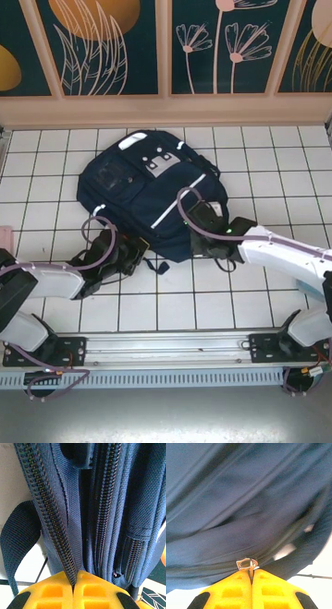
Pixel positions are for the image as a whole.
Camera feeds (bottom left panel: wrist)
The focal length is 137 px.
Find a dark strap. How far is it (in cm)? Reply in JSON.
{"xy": [18, 533], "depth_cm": 8.1}
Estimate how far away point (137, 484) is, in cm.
8.0
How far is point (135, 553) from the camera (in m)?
0.099
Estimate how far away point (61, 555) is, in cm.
6.6
